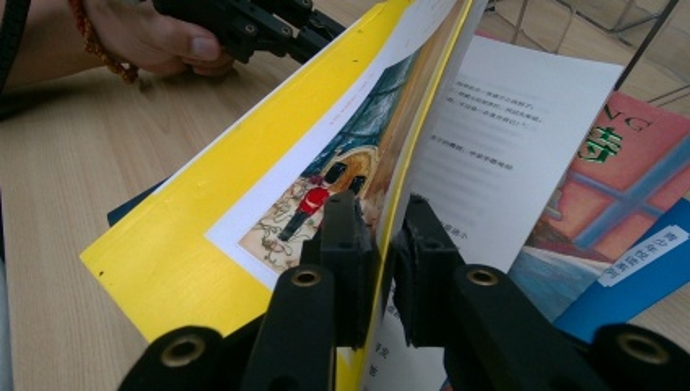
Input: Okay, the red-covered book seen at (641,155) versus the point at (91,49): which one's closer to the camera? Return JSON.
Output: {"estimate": "red-covered book seen at (641,155)"}
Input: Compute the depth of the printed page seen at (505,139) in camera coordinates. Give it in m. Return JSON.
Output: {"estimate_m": 0.157}
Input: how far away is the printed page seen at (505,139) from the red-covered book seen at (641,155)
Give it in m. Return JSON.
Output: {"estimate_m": 0.055}
